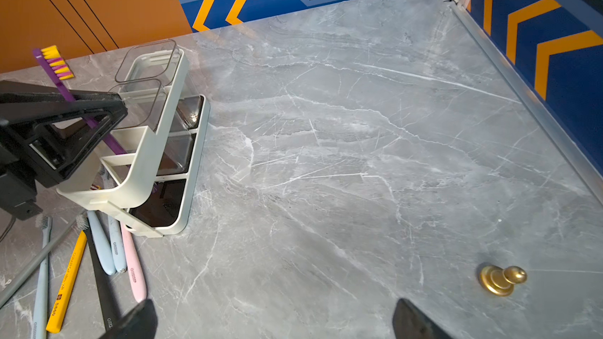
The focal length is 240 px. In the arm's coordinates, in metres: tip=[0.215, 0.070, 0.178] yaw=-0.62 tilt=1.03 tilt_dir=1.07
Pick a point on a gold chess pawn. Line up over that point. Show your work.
Gold chess pawn: at (502, 280)
Where the gripper would land: (307, 326)
Error right in the picture ≈ 0.179 m
Error up in the picture ≈ 0.035 m
Picture right, in the arm's axes = (cos(yaw), sin(yaw)) = (cos(-0.62), sin(-0.62)) = (0.814, -0.581)
Picture up, in the arm's axes = (-sin(yaw), cos(yaw)) = (0.581, 0.814)
Move = error right × picture right + error up × picture up = 0.179 × (0.814, -0.581) + 0.035 × (0.581, 0.814) = (0.166, -0.076) m
New position = tip + move = (0.215, 0.070) + (0.166, -0.076) = (0.381, -0.006) m
Length of the move = √(0.166² + (-0.076)²) = 0.183 m
Lined up already (within 0.02 m)? 0.183 ≥ 0.02, so no
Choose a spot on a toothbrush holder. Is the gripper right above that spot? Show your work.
Toothbrush holder: at (147, 159)
Where the gripper would land: (307, 326)
Error right in the picture ≈ -0.150 m
Error up in the picture ≈ 0.136 m
Picture right, in the arm's axes = (cos(yaw), sin(yaw)) = (cos(-0.62), sin(-0.62)) = (0.814, -0.581)
Picture up, in the arm's axes = (-sin(yaw), cos(yaw)) = (0.581, 0.814)
Move = error right × picture right + error up × picture up = -0.150 × (0.814, -0.581) + 0.136 × (0.581, 0.814) = (-0.043, 0.198) m
New position = tip + move = (0.215, 0.070) + (-0.043, 0.198) = (0.172, 0.268) m
Length of the move = √((-0.043)² + 0.198²) = 0.203 m
Lined up (within 0.02 m)? 0.203 ≥ 0.02, so no
